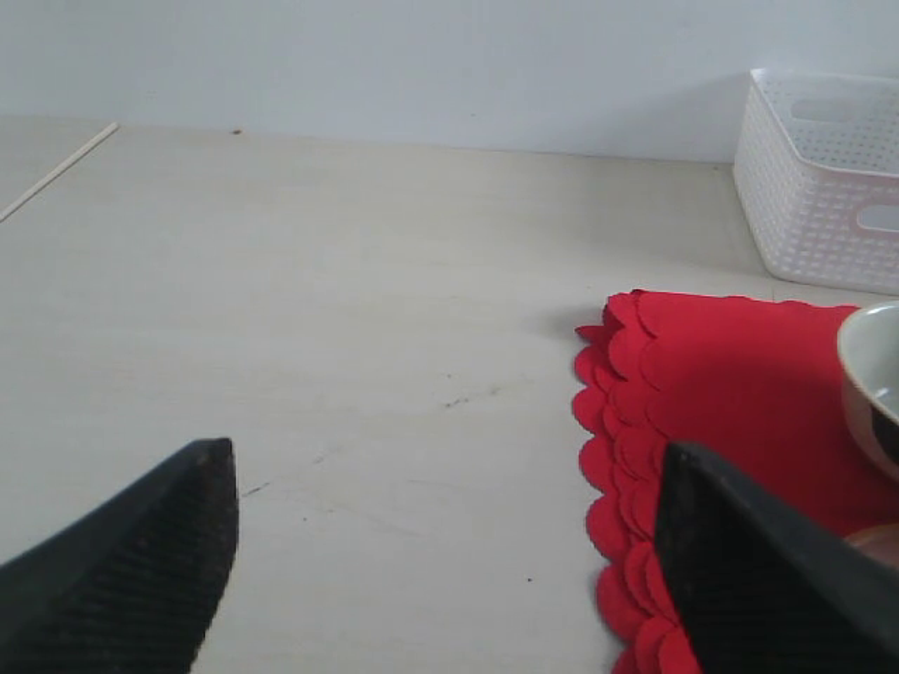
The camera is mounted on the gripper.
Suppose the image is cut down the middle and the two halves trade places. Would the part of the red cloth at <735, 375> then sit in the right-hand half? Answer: no
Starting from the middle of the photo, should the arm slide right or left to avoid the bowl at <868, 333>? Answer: left
